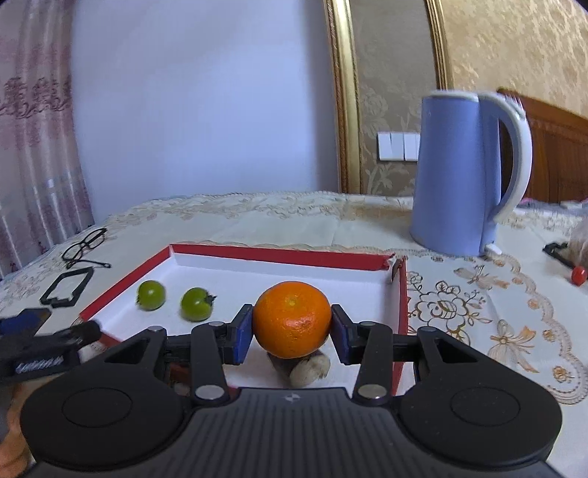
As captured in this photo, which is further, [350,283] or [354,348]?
[350,283]

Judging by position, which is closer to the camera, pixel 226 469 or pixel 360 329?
pixel 226 469

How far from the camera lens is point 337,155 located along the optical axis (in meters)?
0.866

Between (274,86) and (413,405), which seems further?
(274,86)

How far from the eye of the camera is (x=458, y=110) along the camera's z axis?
28.4 cm

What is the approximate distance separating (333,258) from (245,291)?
10.8 centimetres

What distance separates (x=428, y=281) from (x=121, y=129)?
125.8 cm

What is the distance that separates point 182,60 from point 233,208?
2.361ft

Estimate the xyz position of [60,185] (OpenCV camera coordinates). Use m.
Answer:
(-1.122, -0.266, 0.957)

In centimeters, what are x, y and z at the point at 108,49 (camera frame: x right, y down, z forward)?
(-83.8, -86.8, 81.9)

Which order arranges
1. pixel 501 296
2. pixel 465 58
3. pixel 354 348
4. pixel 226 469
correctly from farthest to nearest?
pixel 465 58
pixel 501 296
pixel 354 348
pixel 226 469

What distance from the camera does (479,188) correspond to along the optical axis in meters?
0.306

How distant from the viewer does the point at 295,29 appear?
779mm

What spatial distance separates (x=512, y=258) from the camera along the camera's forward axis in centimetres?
32.0

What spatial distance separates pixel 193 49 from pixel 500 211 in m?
1.099

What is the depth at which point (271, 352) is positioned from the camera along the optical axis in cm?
12.2

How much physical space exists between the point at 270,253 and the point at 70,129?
135.7 centimetres

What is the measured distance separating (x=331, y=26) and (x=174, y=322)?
902mm

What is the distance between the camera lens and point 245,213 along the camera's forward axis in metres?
0.573

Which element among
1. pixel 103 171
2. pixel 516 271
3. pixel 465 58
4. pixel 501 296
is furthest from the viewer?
pixel 103 171

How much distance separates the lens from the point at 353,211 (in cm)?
54.4

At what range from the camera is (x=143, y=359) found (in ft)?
0.213

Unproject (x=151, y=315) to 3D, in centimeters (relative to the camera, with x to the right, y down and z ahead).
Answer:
(-16.5, 8.8, 28.1)
